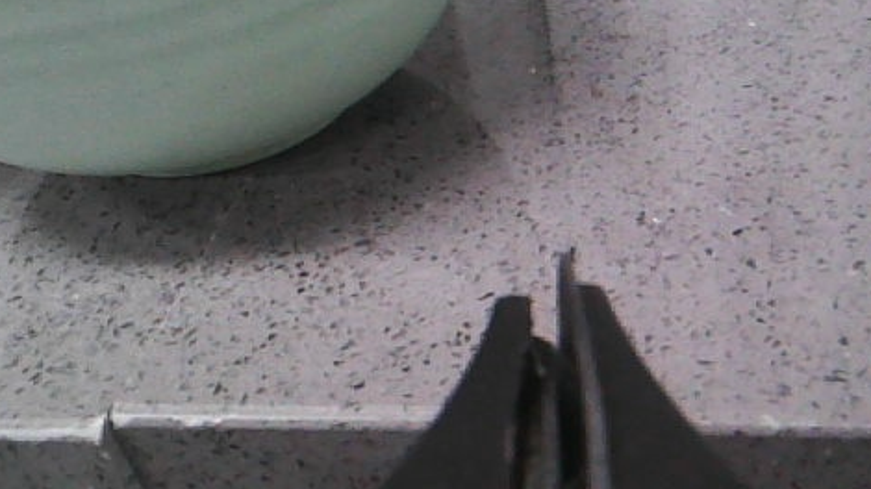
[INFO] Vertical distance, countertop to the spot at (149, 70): 0.058 meters
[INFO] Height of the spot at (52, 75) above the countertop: 0.062 meters
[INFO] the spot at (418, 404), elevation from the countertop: 0.000 meters
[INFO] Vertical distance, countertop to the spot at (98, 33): 0.070 meters
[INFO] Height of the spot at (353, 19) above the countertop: 0.054 meters
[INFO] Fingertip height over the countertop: 0.058 meters
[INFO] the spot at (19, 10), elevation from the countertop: 0.079 meters
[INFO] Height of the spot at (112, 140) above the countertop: 0.039 meters
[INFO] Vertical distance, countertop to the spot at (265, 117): 0.034 meters
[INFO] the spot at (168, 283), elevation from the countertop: 0.000 meters
